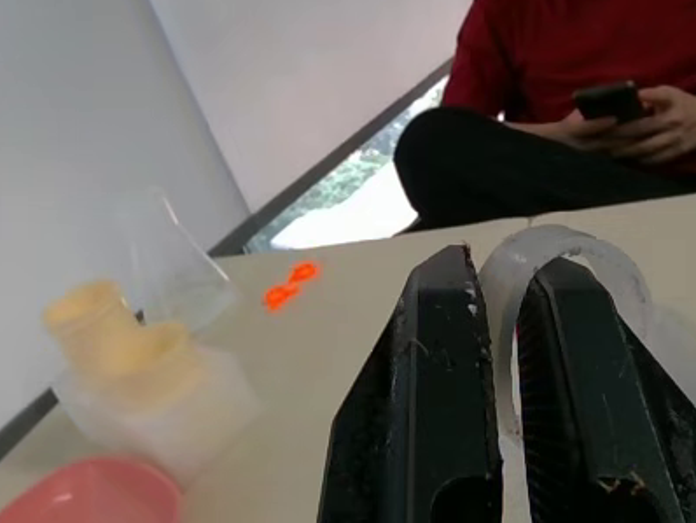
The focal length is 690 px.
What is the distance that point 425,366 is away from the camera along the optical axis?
0.070 m

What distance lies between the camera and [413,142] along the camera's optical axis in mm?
779

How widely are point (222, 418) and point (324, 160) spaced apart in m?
0.783

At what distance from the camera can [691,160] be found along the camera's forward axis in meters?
0.890

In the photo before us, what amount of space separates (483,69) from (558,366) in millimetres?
1088

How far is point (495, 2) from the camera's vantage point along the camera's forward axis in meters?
1.072

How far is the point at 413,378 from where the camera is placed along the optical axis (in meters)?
0.069

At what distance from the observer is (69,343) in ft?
1.623

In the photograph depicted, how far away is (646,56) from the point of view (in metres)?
0.951

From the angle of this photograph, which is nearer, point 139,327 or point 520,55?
point 139,327

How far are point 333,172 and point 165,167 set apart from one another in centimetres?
39.5

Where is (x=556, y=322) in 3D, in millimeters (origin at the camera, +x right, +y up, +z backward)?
(23, -7, -74)

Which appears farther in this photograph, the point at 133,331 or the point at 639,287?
the point at 133,331

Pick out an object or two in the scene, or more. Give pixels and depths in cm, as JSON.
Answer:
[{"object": "seated person", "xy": [656, 21], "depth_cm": 94.0}]

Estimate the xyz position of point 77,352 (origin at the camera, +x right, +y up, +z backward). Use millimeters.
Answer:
(-181, -61, -492)

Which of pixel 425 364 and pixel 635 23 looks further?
pixel 635 23

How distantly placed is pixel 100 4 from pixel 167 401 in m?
0.607

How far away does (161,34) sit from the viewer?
0.935 metres
